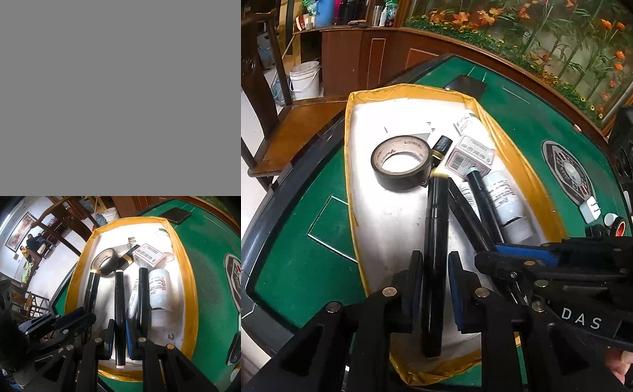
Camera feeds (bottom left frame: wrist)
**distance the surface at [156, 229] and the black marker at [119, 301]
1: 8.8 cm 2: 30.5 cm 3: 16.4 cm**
3

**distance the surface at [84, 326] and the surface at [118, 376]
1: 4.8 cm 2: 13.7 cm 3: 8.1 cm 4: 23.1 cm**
3

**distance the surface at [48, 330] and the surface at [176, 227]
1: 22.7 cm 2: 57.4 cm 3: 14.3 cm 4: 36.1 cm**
4

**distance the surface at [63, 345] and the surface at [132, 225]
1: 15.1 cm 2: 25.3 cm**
2

